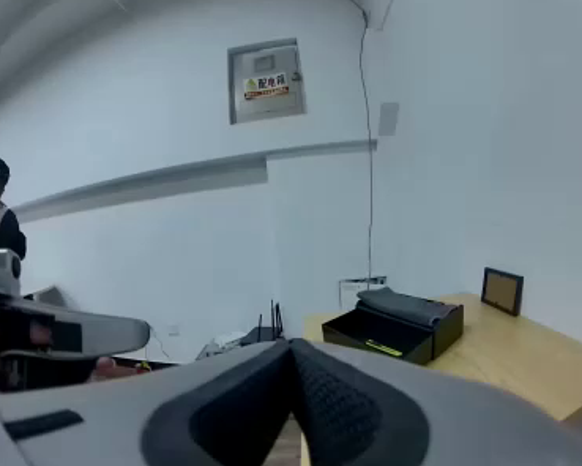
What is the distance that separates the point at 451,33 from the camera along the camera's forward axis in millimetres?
560

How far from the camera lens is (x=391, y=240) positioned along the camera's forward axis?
1.304 m

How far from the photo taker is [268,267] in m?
1.449

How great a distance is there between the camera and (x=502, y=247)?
0.561m

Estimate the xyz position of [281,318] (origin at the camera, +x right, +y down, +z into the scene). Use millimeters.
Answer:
(-56, 511, 1383)

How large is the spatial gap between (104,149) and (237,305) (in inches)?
56.64

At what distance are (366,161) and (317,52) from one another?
0.751m

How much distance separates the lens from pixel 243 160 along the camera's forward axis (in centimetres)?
140.3

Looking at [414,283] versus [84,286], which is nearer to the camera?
[414,283]

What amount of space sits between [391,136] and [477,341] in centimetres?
112.5

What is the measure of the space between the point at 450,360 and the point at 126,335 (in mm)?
561

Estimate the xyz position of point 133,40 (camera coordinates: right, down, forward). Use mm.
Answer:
(-1254, -1519, 1351)

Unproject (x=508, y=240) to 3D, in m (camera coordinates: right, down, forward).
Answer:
(0.611, 0.027, 0.533)

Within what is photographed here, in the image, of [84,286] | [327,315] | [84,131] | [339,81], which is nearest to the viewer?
[327,315]

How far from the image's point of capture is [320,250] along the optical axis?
1346 mm

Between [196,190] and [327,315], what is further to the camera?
[196,190]

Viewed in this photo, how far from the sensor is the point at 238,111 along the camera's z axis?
133.9cm

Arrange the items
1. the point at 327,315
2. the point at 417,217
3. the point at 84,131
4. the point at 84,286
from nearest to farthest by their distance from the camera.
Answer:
1. the point at 327,315
2. the point at 417,217
3. the point at 84,131
4. the point at 84,286

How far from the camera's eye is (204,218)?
58.12 inches

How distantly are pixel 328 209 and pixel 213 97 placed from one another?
3.243ft

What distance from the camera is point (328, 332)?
546 mm

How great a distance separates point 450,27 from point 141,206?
1.931 metres
